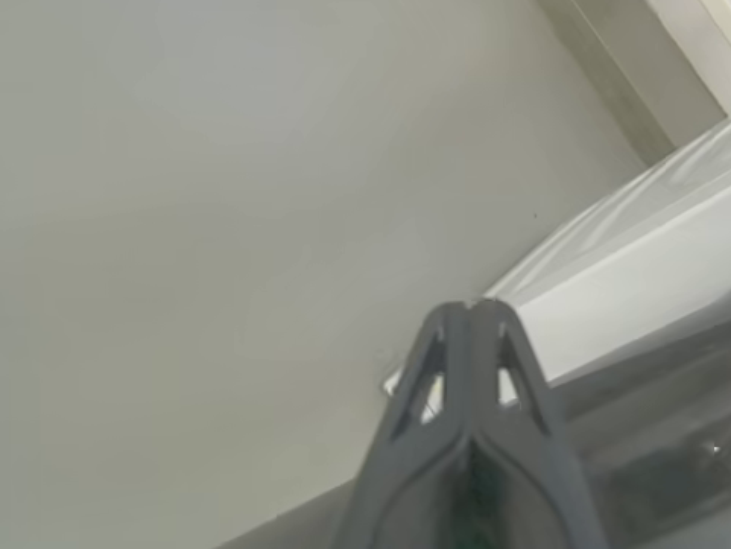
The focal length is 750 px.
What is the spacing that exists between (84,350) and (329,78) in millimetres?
453

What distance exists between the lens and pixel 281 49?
3.007 ft

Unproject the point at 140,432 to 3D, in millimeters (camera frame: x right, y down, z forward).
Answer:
(-188, 133, 681)

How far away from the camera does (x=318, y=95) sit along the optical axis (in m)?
0.93

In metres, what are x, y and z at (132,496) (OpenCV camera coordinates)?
(-0.186, 0.179, 0.658)

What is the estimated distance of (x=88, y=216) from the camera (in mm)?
715

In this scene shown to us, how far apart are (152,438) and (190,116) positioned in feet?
1.09

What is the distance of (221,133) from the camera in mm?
825

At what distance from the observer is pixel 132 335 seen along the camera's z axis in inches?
27.74

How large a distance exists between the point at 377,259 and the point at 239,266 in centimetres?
17.5

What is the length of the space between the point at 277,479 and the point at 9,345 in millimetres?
259

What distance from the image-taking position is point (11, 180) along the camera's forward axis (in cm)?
68.4

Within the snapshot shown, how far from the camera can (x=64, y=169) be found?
2.344 ft

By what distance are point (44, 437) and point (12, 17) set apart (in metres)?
0.39

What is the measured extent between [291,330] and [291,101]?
0.28m

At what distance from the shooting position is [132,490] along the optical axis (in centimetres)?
66.0

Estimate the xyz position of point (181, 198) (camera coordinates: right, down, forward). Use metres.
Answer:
(-0.182, -0.078, 0.775)

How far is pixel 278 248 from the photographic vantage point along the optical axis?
81.9 centimetres
